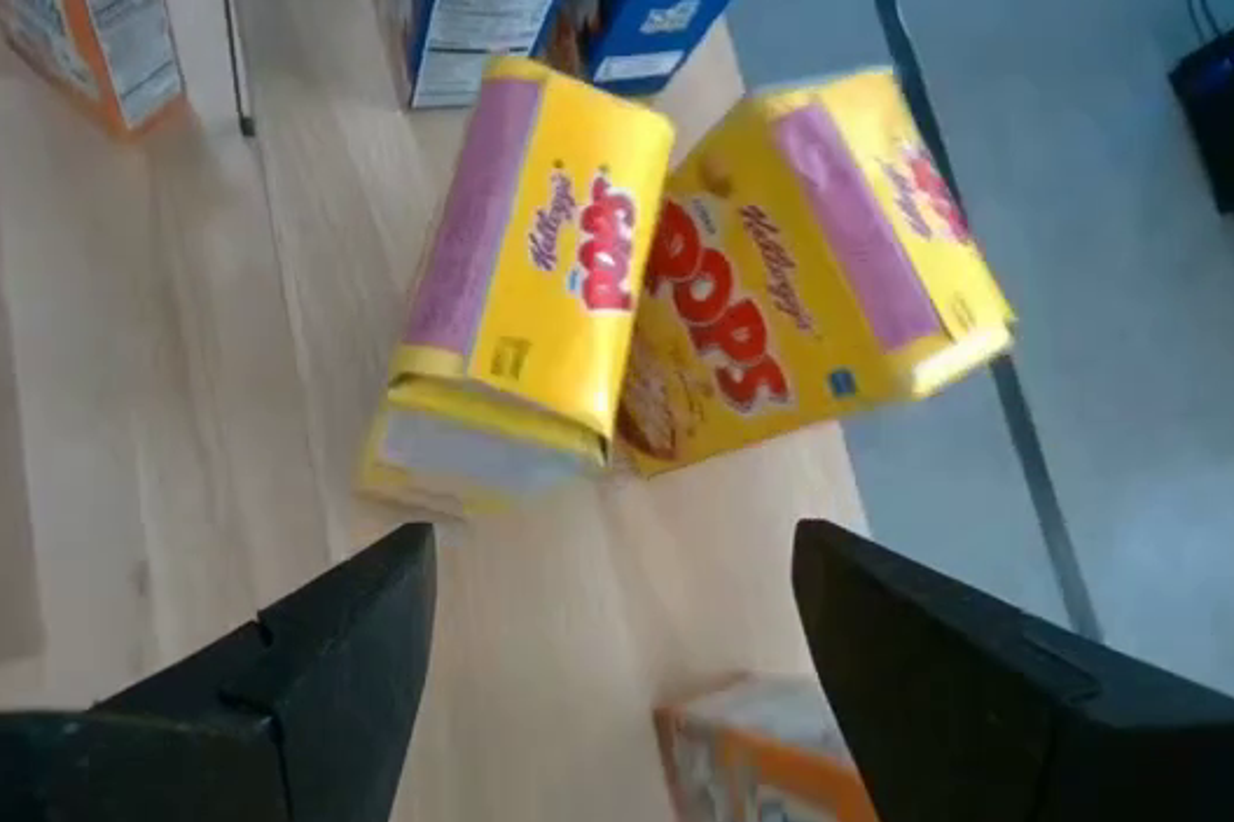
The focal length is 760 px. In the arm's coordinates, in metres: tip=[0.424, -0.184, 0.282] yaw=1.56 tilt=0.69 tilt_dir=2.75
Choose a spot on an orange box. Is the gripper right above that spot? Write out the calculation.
Orange box: at (772, 748)
Spot straight below the gripper: (455, 595)
Offset right in the image ≈ 0.067 m
Offset up in the image ≈ -0.038 m
Image right, in the arm's axes = (cos(yaw), sin(yaw)) = (cos(1.56), sin(1.56)) = (0.011, 1.000)
Image up, in the arm's axes = (-sin(yaw), cos(yaw)) = (-1.000, 0.011)
Move = offset right · image right + offset up · image up = 0.067 · (0.011, 1.000) + (-0.038) · (-1.000, 0.011) = (0.039, 0.067) m
Target = tip + move = (0.424, -0.184) + (0.039, 0.067) = (0.463, -0.117) m
Distance to move = √(0.039² + 0.067²) = 0.078 m
Lined up (within 0.02 m)? 0.078 ≥ 0.02, so no
